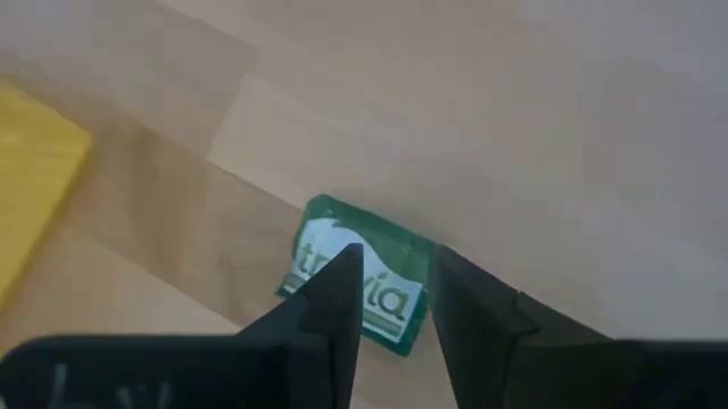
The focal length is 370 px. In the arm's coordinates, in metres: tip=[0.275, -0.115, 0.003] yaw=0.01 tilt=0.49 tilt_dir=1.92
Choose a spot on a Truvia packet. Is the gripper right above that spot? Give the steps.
Truvia packet: at (337, 225)
Spot straight below the gripper: (400, 264)
Error right in the picture ≈ -0.020 m
Error up in the picture ≈ 0.012 m
Picture right, in the arm's axes = (cos(yaw), sin(yaw)) = (cos(0.01), sin(0.01)) = (1.000, 0.010)
Picture up, in the arm's axes = (-sin(yaw), cos(yaw)) = (-0.010, 1.000)
Move = error right * picture right + error up * picture up = -0.020 * (1.000, 0.010) + 0.012 * (-0.010, 1.000) = (-0.020, 0.012) m
Goal = tip + move = (0.275, -0.115) + (-0.020, 0.012) = (0.255, -0.103) m
Length of the move = sqrt((-0.020)^2 + 0.012^2) = 0.023 m
Lined up (within 0.02 m)? 0.023 >= 0.02, so no
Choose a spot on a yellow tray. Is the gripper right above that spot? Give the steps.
Yellow tray: at (36, 168)
Spot straight below the gripper: (400, 264)
Error right in the picture ≈ -0.139 m
Error up in the picture ≈ 0.034 m
Picture right, in the arm's axes = (cos(yaw), sin(yaw)) = (cos(0.01), sin(0.01)) = (1.000, 0.010)
Picture up, in the arm's axes = (-sin(yaw), cos(yaw)) = (-0.010, 1.000)
Move = error right * picture right + error up * picture up = -0.139 * (1.000, 0.010) + 0.034 * (-0.010, 1.000) = (-0.139, 0.033) m
Goal = tip + move = (0.275, -0.115) + (-0.139, 0.033) = (0.136, -0.082) m
Length of the move = sqrt((-0.139)^2 + 0.033^2) = 0.143 m
Lined up (within 0.02 m)? 0.143 >= 0.02, so no
